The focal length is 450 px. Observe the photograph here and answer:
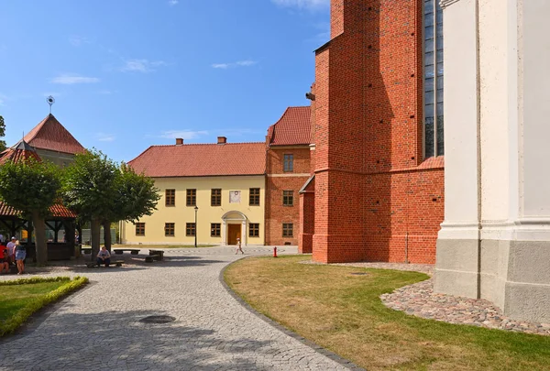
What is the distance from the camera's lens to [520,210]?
27.2ft

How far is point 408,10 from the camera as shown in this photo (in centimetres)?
1884

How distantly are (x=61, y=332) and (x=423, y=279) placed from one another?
31.2 ft

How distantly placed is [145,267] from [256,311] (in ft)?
37.7

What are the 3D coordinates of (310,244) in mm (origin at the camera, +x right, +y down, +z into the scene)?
(2055, 3416, 26422)

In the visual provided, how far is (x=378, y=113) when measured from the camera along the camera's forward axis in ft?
63.5

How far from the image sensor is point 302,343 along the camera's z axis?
654 centimetres

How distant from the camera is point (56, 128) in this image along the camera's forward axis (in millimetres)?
50250

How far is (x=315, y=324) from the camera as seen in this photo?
7.75m

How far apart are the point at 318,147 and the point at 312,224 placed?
8.09 metres

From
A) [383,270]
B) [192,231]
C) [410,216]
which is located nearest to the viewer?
[383,270]

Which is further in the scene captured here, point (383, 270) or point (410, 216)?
point (410, 216)

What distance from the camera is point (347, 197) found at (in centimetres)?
1898

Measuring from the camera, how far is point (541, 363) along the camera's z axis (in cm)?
555

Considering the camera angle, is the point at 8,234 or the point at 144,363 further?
the point at 8,234

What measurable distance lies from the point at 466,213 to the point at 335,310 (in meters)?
3.96

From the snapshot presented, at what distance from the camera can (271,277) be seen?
1438 cm

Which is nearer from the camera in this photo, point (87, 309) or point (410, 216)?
point (87, 309)

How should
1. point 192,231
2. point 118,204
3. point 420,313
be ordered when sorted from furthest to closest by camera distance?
point 192,231 > point 118,204 > point 420,313

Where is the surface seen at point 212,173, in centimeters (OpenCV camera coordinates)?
(-611, -116, 4419)

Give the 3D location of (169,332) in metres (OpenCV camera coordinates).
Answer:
(-1.68, 2.34, 7.20)

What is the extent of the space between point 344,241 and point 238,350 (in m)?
13.0

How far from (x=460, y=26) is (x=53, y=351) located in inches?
426
